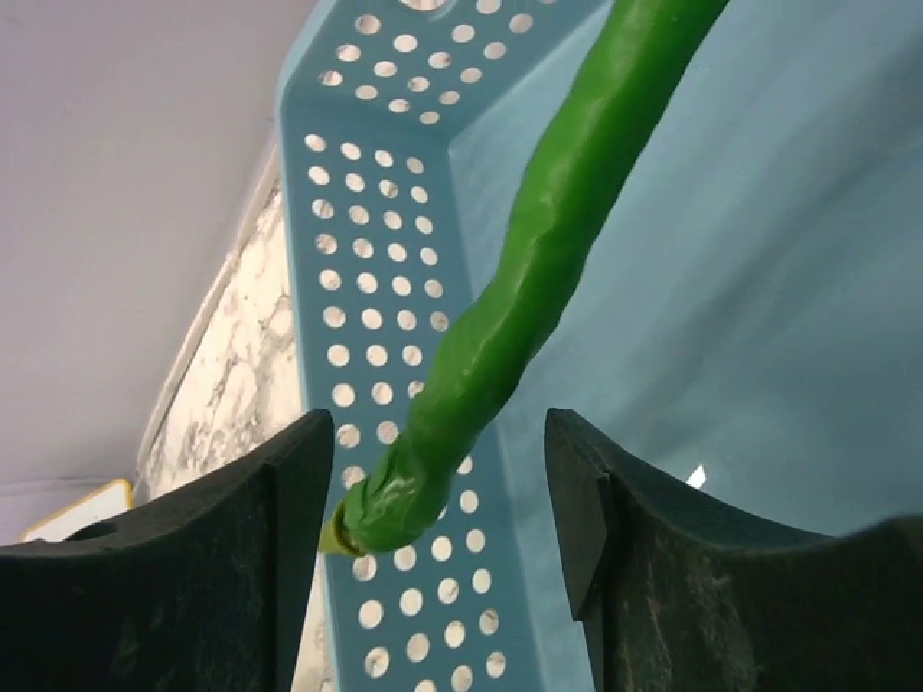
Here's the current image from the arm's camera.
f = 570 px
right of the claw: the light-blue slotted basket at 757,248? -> yes
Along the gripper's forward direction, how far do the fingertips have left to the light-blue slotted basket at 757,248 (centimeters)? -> 4.0
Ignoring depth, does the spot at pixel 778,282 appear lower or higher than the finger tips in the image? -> higher
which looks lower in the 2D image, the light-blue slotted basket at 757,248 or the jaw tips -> the jaw tips
